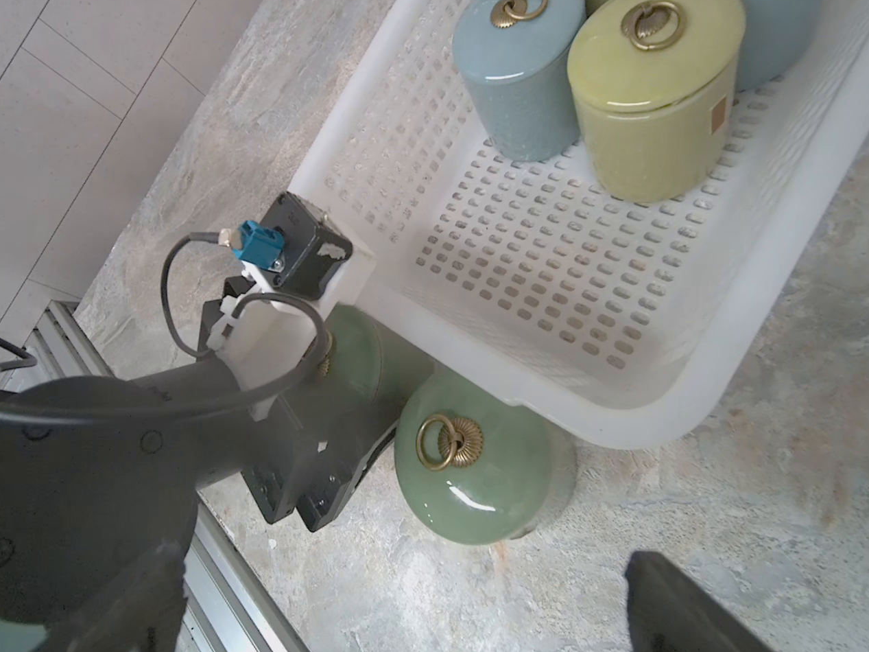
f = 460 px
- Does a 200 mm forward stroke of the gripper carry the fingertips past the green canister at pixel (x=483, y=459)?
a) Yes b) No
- a) Yes
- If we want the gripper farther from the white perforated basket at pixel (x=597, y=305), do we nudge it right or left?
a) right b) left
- b) left
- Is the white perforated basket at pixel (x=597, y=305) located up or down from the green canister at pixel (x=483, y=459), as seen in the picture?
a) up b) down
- a) up
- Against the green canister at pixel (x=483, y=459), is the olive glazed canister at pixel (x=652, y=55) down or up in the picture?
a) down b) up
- b) up
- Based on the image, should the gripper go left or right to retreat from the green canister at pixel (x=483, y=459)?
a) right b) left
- b) left
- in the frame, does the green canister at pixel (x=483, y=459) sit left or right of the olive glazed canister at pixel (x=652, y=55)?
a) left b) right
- a) left
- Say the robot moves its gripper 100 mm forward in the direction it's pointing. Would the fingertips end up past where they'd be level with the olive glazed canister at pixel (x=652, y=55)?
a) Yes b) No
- b) No
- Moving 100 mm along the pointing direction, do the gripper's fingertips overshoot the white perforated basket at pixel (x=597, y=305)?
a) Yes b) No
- b) No
